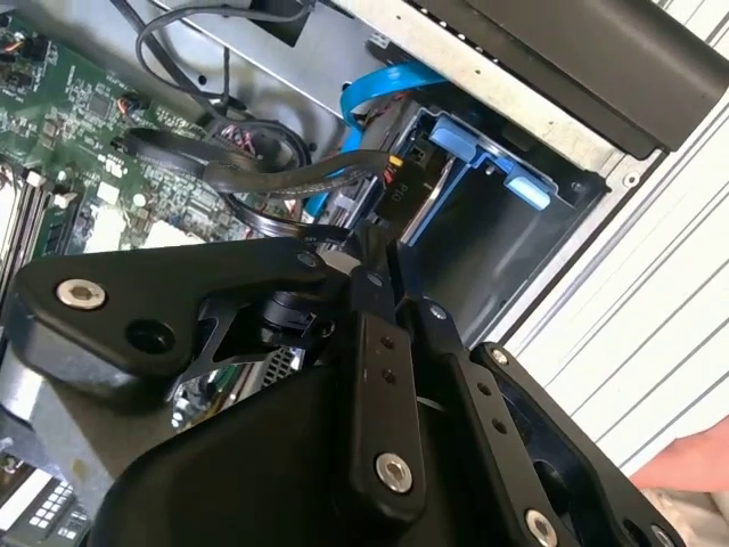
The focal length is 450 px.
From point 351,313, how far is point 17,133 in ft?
1.071

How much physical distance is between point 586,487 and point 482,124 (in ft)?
0.383

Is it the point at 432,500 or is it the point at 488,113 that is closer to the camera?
the point at 432,500

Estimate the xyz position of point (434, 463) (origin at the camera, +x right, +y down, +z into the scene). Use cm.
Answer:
(1.3, 3.4, 7.9)

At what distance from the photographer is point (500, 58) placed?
0.439 ft

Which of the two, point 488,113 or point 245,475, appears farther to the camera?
point 488,113

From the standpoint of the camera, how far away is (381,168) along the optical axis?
16.0 centimetres

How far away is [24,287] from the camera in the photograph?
66 mm

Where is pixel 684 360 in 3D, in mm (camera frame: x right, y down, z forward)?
(251, 70, 349)

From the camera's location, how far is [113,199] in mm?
318

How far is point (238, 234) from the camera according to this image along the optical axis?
324 mm

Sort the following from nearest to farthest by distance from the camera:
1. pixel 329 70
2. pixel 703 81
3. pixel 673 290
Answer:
pixel 703 81, pixel 329 70, pixel 673 290

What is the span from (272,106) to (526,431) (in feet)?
0.861

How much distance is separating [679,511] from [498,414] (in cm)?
67.1

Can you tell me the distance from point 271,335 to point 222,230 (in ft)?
0.765

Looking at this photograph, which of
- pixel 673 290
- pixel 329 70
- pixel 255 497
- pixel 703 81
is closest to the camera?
pixel 255 497

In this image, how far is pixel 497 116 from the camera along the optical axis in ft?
0.516

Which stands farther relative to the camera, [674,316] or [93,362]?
[674,316]

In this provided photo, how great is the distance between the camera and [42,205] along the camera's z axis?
11.91 inches

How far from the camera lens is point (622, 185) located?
0.147 meters

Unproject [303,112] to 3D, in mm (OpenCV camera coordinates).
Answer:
(-40, -106, 301)

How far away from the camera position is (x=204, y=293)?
8.5cm

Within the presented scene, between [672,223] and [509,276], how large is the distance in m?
0.197
